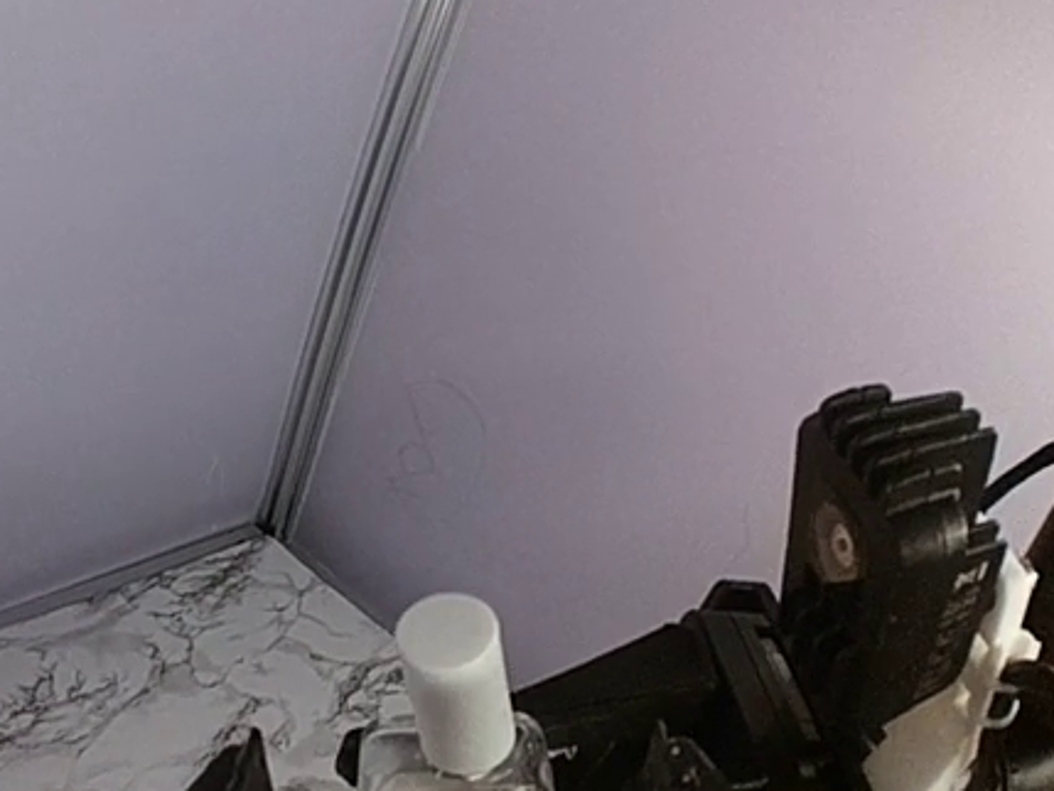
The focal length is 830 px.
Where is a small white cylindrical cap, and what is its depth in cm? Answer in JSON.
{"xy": [448, 632], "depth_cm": 12.0}
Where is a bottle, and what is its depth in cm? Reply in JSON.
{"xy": [448, 767], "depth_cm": 13.1}
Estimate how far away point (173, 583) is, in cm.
75.8
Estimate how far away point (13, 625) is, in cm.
62.7
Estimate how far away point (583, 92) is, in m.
0.685
